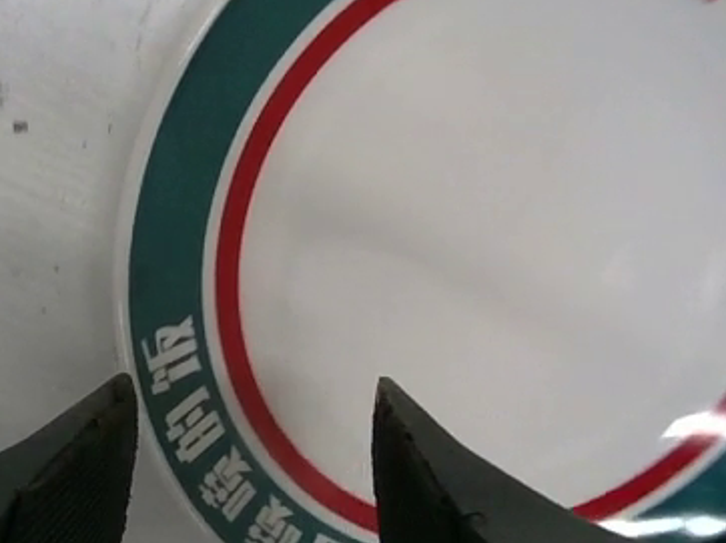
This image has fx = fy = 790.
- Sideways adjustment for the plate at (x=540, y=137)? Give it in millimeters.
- Right 65 mm.
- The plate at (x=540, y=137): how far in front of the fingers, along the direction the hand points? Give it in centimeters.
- ~6.4 cm.
